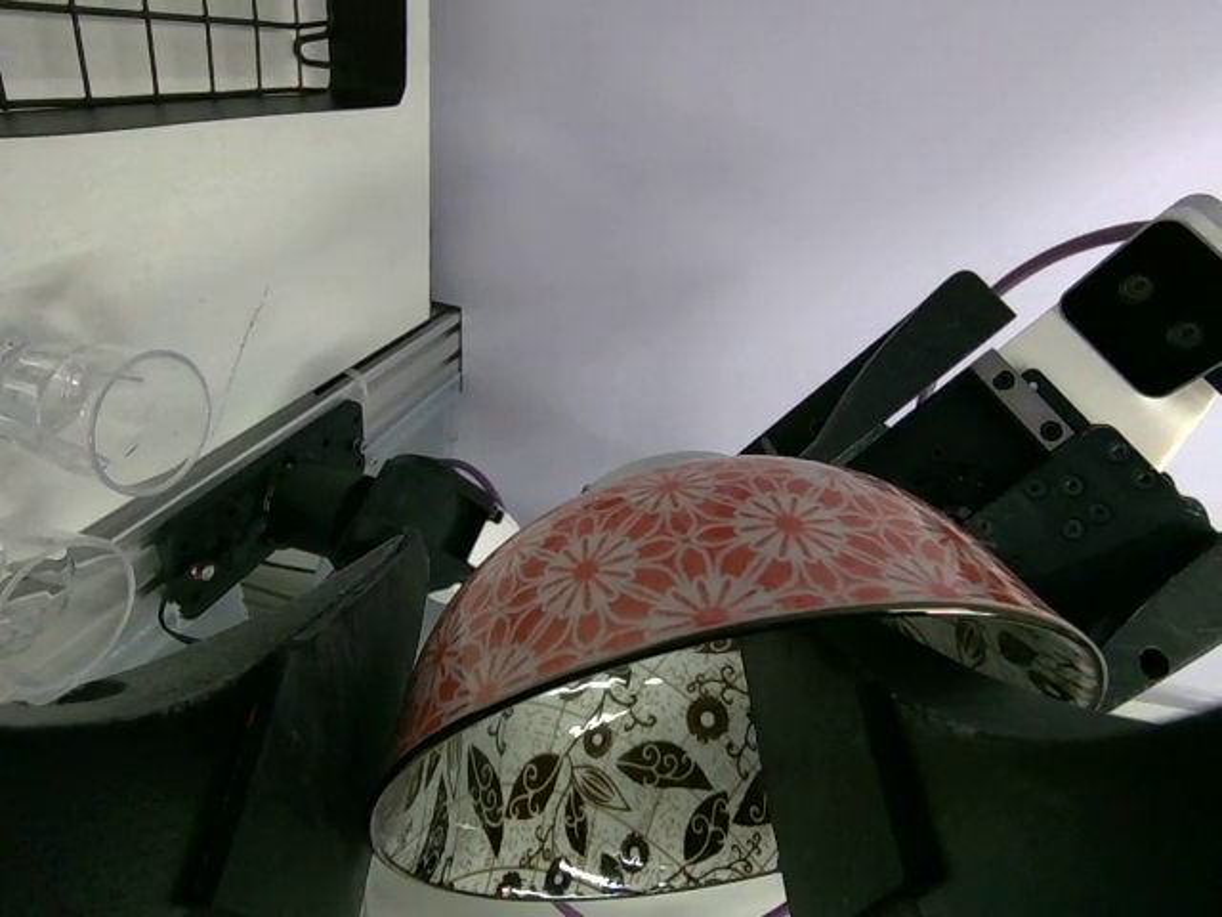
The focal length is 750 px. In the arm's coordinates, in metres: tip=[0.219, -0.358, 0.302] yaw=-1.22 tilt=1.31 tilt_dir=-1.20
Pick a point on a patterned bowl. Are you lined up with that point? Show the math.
Patterned bowl: pixel (579, 763)
Going straight down, the gripper lands: left of the image
Gap right in the image ≈ -0.022 m, ignoring height (the point only appears right of the landing spot because of the viewpoint)
Gap up in the image ≈ -0.056 m
Image right, in the arm's axes = (cos(yaw), sin(yaw)) = (cos(-1.22), sin(-1.22)) = (0.344, -0.939)
Image up, in the arm's axes = (-sin(yaw), cos(yaw)) = (0.939, 0.344)
Move = gap right × image right + gap up × image up = -0.022 × (0.344, -0.939) + (-0.056) × (0.939, 0.344) = (-0.060, 0.001) m
Goal = tip + move = (0.219, -0.358) + (-0.060, 0.001) = (0.159, -0.357) m
Length of the move = √((-0.060)² + 0.001²) = 0.060 m
Lined up (within 0.02 m)? 0.060 ≥ 0.02, so no
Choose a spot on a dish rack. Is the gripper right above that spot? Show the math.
Dish rack: pixel (96, 65)
Going straight down, the gripper lands: left of the image
Gap right in the image ≈ 0.193 m
Gap up in the image ≈ -0.008 m
Image right, in the arm's axes = (cos(yaw), sin(yaw)) = (cos(-1.22), sin(-1.22)) = (0.344, -0.939)
Image up, in the arm's axes = (-sin(yaw), cos(yaw)) = (0.939, 0.344)
Move = gap right × image right + gap up × image up = 0.193 × (0.344, -0.939) + (-0.008) × (0.939, 0.344) = (0.059, -0.184) m
Goal = tip + move = (0.219, -0.358) + (0.059, -0.184) = (0.278, -0.542) m
Length of the move = √(0.059² + (-0.184)²) = 0.193 m
Lined up (within 0.02 m)? 0.193 ≥ 0.02, so no
